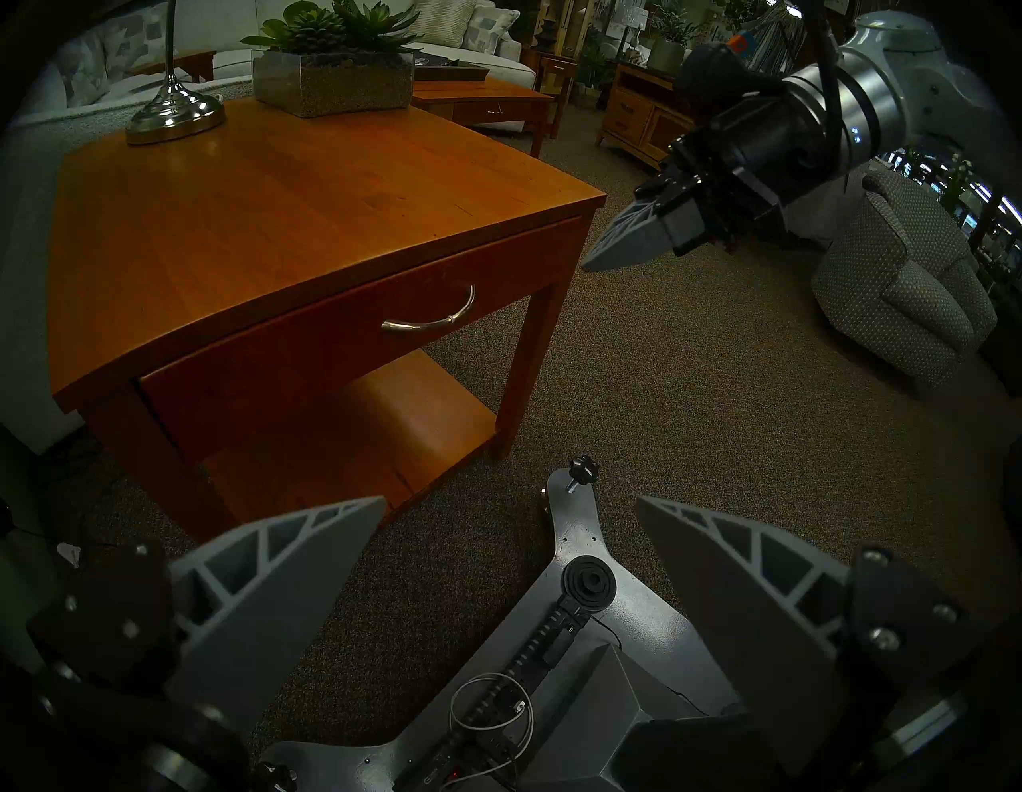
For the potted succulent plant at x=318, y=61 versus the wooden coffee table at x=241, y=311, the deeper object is the potted succulent plant.
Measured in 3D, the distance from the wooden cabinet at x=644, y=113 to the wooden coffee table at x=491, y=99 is 167.4 cm.
